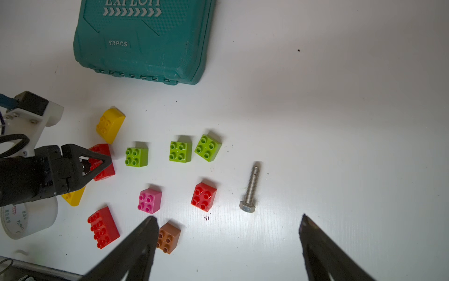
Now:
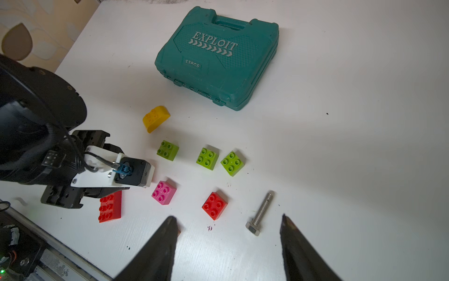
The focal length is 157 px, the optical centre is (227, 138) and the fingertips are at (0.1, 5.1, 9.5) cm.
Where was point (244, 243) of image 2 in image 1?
[243, 221]
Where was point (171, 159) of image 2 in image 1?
[144, 165]
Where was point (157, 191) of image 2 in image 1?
[142, 203]
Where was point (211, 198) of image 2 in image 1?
[196, 192]
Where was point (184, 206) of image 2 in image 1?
[175, 206]
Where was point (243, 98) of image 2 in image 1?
[195, 68]
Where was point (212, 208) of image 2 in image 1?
[201, 201]
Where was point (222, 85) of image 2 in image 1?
[163, 61]
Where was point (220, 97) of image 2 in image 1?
[166, 76]
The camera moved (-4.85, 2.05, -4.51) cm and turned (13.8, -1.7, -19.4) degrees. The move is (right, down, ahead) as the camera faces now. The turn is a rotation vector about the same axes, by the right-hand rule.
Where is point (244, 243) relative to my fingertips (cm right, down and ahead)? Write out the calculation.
In image 1: (243, 221)
Lens distortion: small
Without the rotation = (243, 221) rotated by (-13.8, 1.7, 19.4) degrees = (210, 279)
Disparity in y = 279 - 243 = 36 px
Pixels from centre = 279 - 138 = 141 px
Depth = (focal length * move down - pixels from centre * move ahead) / disparity = (157 * 2.05 - 141 * (-4.51)) / 36 = (321.85 - (-635.91)) / 36 = 957.76 / 36 = 26.6 cm
Right of the camera ≈ 2.7 cm
Down from the camera ≈ 16.7 cm
From the fingertips = (right, down, depth) - fingertips = (2.7, 16.7, 26.6) - (0.1, 5.1, 9.5) = (2.6, 11.6, 17.1) cm
Between the fingers? no
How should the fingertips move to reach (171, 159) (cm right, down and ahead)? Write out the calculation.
In image 1: (144, 165)
Lens distortion: small
Without the rotation = (144, 165) rotated by (-13.8, 1.7, 19.4) degrees = (135, 174)
Disparity in x = 135 - 171 = -36 px
Pixels from centre = 135 - 227 = -92 px
Depth = (focal length * move right - pixels from centre * move ahead) / disparity = (157 * (-4.85) - (-92) * (-4.51)) / (-36) = (-761.45 - 414.92) / (-36) = -1176.37 / (-36) = 32.7 cm
Right of the camera ≈ -11.8 cm
Down from the camera ≈ 4.2 cm
From the fingertips = (right, down, depth) - fingertips = (-11.8, 4.2, 32.7) - (0.1, 5.1, 9.5) = (-11.9, -0.9, 23.2) cm
Between the fingers? no
